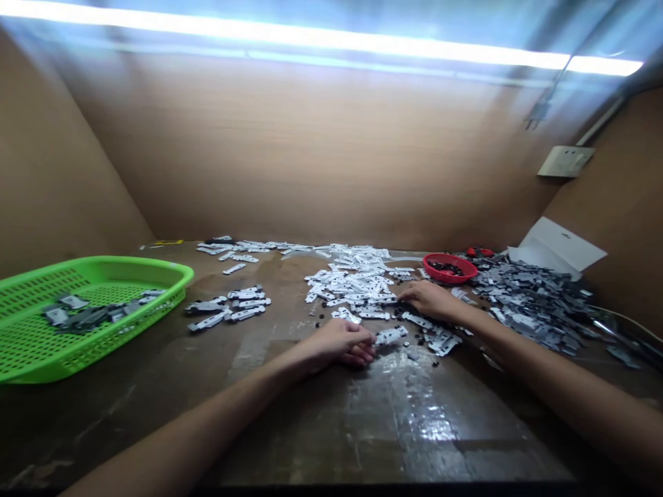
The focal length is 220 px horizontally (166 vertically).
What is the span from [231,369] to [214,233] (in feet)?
1.831

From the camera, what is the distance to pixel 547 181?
1.726ft

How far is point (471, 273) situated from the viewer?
1.764 ft

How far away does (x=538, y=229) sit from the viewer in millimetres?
600

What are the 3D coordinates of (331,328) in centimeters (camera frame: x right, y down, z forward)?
(0.2, 15.7, 32.6)

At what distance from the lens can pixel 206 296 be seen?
0.497m

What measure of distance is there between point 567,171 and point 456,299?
55.2 centimetres

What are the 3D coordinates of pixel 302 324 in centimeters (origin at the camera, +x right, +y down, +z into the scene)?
(-5.2, 19.0, 42.2)

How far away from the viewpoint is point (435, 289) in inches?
14.88

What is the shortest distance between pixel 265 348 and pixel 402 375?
0.223 meters

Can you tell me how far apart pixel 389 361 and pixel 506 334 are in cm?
18.5

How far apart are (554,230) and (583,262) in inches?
5.75

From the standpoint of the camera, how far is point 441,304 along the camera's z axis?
14.10 inches

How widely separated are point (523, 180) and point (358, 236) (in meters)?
0.508

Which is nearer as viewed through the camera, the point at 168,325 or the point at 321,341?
the point at 321,341

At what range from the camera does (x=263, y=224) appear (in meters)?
0.717

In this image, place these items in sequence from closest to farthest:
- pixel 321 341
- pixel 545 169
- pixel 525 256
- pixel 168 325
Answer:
pixel 321 341 → pixel 168 325 → pixel 545 169 → pixel 525 256

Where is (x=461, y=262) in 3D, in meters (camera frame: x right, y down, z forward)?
(0.389, 0.056, 0.606)

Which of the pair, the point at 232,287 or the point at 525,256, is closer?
the point at 232,287

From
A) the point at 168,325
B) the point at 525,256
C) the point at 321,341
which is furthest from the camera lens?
the point at 525,256

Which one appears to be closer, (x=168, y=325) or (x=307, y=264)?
(x=168, y=325)

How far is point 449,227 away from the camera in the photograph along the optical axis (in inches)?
25.31

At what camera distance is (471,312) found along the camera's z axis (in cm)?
33.7
